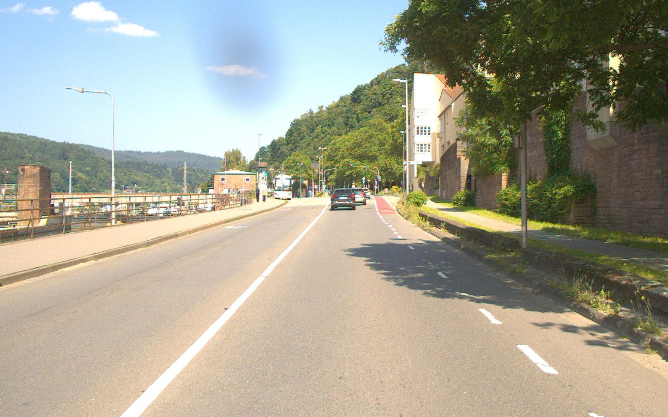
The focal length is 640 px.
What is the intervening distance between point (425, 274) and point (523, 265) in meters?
1.80

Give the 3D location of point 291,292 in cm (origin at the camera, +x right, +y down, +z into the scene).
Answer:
(-64, 121, 977)

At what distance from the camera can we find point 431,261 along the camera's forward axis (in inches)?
544

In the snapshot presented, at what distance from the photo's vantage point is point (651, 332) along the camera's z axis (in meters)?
6.53

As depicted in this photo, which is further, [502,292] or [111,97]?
[111,97]

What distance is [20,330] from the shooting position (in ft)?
25.8

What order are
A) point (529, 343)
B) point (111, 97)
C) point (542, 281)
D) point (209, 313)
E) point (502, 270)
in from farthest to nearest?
point (111, 97), point (502, 270), point (542, 281), point (209, 313), point (529, 343)

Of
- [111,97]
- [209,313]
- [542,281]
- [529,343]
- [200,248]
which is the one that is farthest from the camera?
[111,97]

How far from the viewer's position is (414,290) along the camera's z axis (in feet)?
32.0

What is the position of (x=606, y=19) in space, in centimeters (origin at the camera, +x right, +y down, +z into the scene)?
(345, -229, 797)

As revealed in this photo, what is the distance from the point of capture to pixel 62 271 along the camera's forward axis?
44.4ft

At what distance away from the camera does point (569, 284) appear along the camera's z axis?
915 cm

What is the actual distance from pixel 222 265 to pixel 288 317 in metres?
5.82

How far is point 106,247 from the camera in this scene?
1743cm

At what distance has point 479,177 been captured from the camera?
122 ft

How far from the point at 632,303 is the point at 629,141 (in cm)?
1306

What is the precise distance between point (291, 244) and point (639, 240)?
8720mm

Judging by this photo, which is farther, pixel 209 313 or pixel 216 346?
pixel 209 313

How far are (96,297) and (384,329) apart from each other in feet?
16.1

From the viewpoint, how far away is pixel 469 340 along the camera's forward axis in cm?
655

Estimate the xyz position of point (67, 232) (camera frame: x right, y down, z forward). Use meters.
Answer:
(-8.24, 0.72, 20.23)

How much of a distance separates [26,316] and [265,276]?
4101mm

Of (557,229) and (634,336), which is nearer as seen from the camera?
(634,336)
